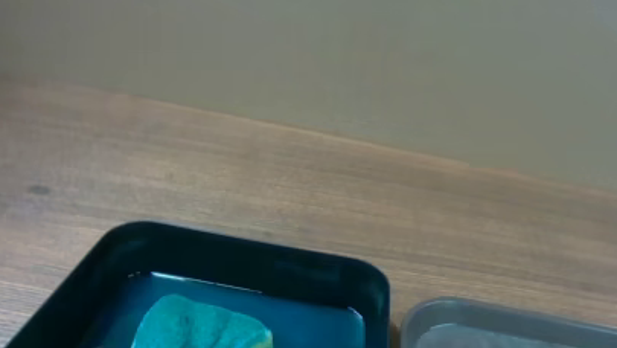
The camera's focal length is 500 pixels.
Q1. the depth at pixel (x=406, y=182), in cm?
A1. 53.3 cm

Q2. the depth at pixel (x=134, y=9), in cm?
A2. 58.6 cm

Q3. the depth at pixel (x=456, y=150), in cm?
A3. 60.2 cm

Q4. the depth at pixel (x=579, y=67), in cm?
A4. 53.0 cm

